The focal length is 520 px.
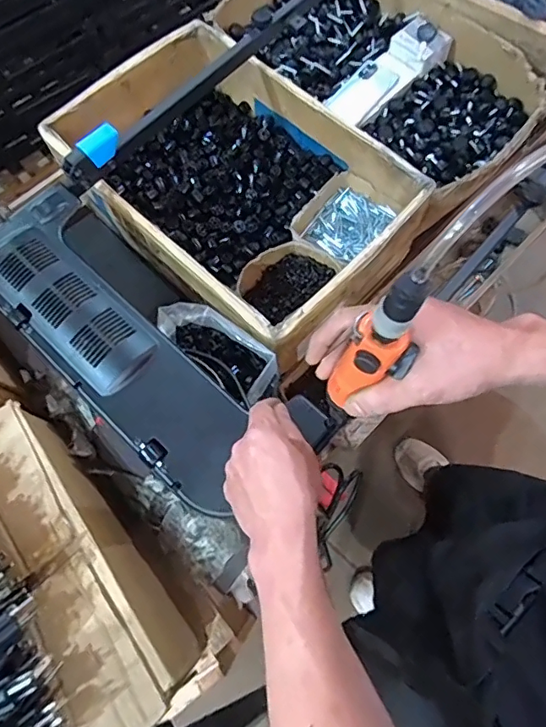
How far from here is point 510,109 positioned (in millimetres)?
908

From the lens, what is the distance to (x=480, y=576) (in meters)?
0.551

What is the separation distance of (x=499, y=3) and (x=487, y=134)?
0.222 m

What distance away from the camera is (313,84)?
100.1 centimetres

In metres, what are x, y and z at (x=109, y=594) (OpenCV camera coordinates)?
(-0.158, 0.221, 0.520)

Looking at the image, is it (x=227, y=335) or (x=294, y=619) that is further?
(x=227, y=335)

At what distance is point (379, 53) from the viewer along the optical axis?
39.28 inches

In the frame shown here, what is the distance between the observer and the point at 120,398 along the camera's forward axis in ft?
1.931

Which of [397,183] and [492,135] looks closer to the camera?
[397,183]

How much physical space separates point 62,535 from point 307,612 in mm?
278

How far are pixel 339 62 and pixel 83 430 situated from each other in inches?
34.47

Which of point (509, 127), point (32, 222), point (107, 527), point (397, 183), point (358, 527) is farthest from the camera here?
point (358, 527)

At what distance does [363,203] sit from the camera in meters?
0.875

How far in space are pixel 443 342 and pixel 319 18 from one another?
0.934m

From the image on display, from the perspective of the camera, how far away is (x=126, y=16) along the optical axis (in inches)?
70.88

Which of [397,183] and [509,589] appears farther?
[397,183]

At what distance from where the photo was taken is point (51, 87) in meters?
1.882

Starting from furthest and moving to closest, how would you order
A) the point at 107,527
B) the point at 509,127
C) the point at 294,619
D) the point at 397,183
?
the point at 509,127
the point at 397,183
the point at 107,527
the point at 294,619

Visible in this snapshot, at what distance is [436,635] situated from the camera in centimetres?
58.0

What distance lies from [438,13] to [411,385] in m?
0.900

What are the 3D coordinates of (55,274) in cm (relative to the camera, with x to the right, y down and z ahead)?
(-26.8, -11.1, 63.2)

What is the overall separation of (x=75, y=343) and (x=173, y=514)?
226 millimetres

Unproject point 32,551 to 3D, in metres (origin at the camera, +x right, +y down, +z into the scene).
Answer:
(-0.249, 0.193, 0.555)
